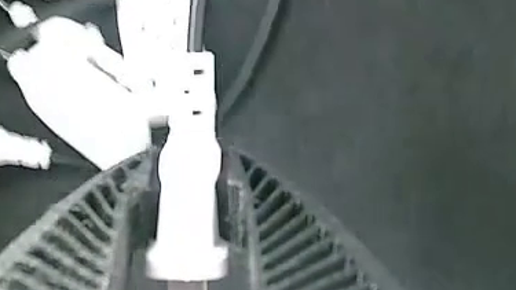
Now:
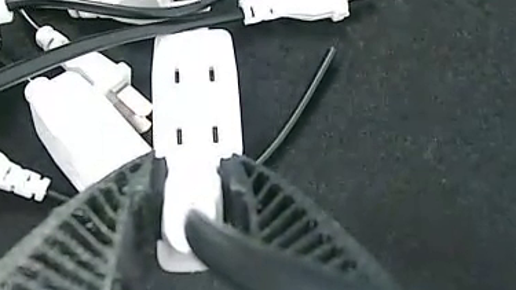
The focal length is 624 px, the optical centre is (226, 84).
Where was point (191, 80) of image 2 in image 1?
[156, 28]
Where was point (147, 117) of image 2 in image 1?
[123, 75]
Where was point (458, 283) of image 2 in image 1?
[431, 170]
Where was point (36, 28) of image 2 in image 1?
[7, 8]
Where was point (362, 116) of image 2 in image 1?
[322, 36]
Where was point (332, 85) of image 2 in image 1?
[290, 14]
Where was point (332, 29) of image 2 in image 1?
out of view
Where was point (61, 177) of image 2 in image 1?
[60, 140]
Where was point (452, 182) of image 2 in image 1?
[413, 81]
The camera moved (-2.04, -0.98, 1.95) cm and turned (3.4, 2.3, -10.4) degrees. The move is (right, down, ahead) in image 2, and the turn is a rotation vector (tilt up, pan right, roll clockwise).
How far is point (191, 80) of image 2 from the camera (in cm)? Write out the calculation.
In image 1: (156, 28)
Lens distortion: small
With the camera's turn undone = (156, 28) rotated by (-3.4, -2.3, 10.4) degrees = (139, 51)
Parallax in x = 139 - 191 = -52 px
Pixels from centre = 139 - 226 = -87 px
Depth = (focal length × move right - pixels from centre × move ahead) / parallax = (624 × (-2.04) - (-87) × 1.95) / (-52) = (-1272.96 - (-169.65)) / (-52) = -1103.31 / (-52) = 21.2 cm
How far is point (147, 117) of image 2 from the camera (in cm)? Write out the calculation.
In image 1: (123, 75)
Lens distortion: small
With the camera's turn undone = (123, 75) rotated by (-3.4, -2.3, 10.4) degrees = (97, 91)
Parallax in x = 97 - 147 = -50 px
Pixels from centre = 97 - 226 = -129 px
Depth = (focal length × move right - pixels from centre × move ahead) / parallax = (624 × (-2.04) - (-129) × 1.95) / (-50) = (-1272.96 - (-251.55)) / (-50) = -1021.41 / (-50) = 20.4 cm
